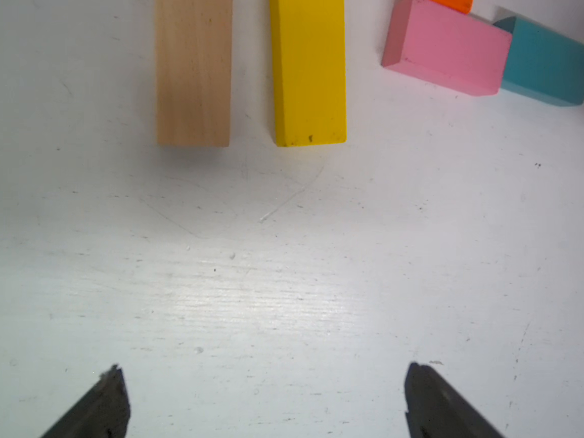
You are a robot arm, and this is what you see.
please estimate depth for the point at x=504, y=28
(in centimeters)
Roughly 16.7 cm.
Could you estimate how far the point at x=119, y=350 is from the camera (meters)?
It's roughly 0.153 m from the lens.
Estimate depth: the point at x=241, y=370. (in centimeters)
That's 17.6 cm.
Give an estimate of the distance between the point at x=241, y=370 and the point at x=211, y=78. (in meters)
The distance is about 0.132 m.
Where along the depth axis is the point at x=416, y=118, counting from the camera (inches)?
About 6.8 in from the camera.
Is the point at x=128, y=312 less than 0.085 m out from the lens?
No.
